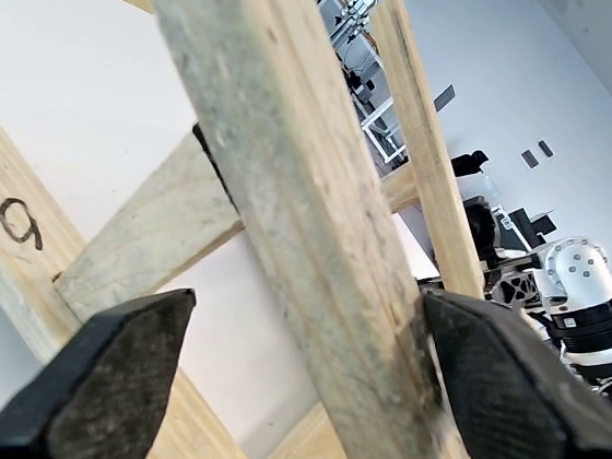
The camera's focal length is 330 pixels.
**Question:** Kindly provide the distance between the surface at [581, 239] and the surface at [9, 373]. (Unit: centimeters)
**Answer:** Roughly 43.1 centimetres.

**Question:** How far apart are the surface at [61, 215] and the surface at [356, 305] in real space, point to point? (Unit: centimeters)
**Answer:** Roughly 15.0 centimetres.

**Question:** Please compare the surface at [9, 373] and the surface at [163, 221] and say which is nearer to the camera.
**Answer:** The surface at [163, 221].

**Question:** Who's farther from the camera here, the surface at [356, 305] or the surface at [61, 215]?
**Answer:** The surface at [61, 215].

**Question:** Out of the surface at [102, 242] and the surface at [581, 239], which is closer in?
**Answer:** The surface at [102, 242].

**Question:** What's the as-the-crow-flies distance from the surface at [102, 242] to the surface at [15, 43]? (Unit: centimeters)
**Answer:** Roughly 19.3 centimetres.

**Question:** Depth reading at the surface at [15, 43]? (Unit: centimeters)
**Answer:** Roughly 21.7 centimetres.

